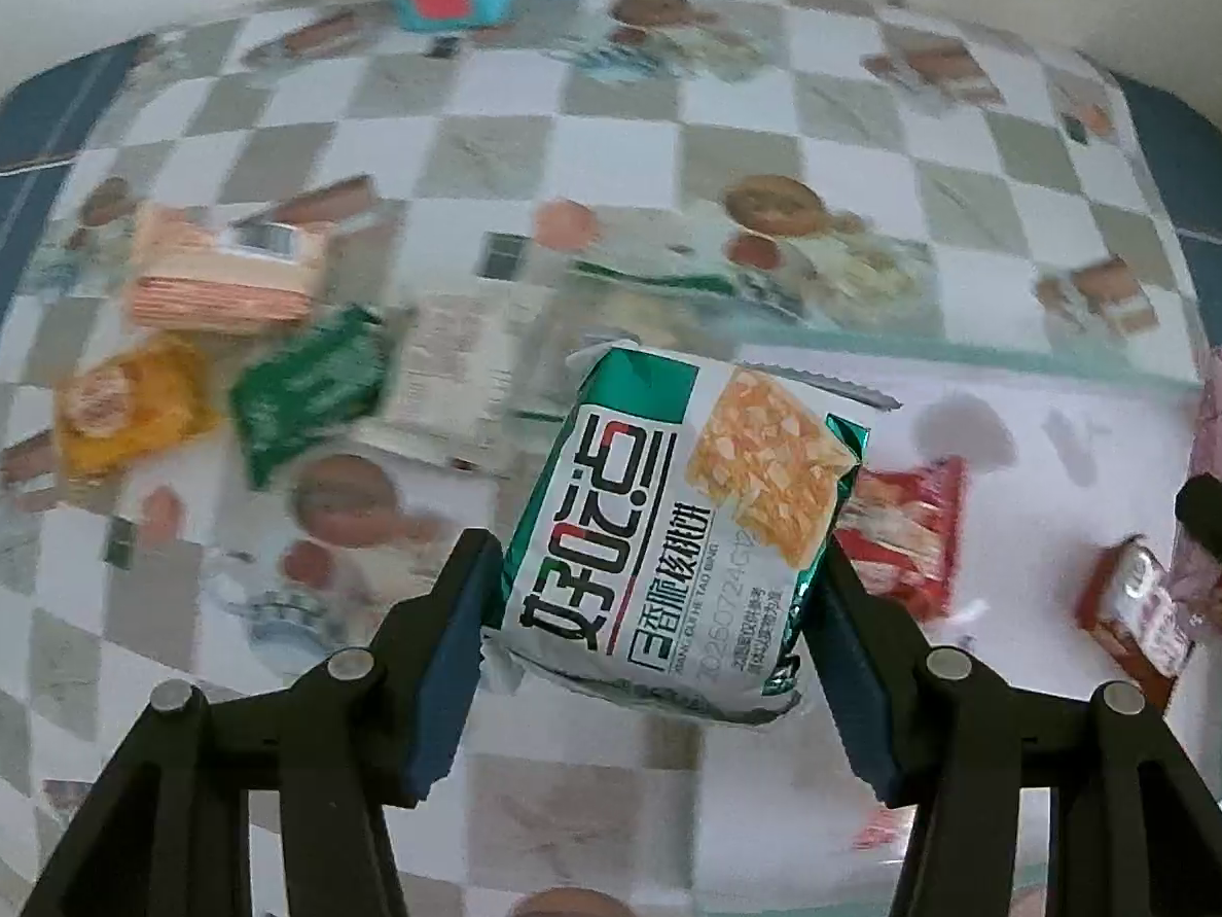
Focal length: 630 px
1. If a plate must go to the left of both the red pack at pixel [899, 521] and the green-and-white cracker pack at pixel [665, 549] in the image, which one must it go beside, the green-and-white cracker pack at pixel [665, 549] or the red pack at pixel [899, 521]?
the green-and-white cracker pack
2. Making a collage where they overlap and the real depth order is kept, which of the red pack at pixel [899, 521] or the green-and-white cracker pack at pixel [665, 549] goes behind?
the red pack
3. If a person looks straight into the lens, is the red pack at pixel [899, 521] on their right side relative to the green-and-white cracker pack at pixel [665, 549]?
no
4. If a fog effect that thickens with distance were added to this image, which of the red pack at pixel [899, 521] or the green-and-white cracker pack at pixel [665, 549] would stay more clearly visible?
the green-and-white cracker pack
